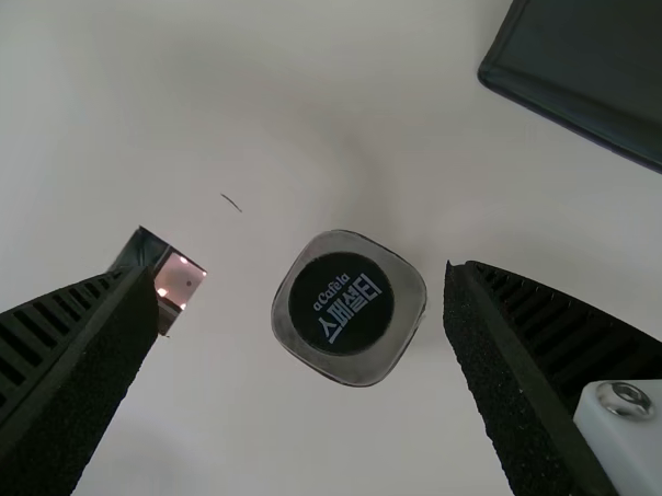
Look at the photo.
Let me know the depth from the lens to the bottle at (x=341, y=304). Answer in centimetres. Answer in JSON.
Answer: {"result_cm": 15.8}
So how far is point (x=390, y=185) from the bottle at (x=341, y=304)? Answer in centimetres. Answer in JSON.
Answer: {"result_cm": 19.2}
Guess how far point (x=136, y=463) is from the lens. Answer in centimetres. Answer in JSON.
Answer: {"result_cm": 31.5}
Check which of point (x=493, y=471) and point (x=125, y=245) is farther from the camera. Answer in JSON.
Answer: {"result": "point (x=125, y=245)"}
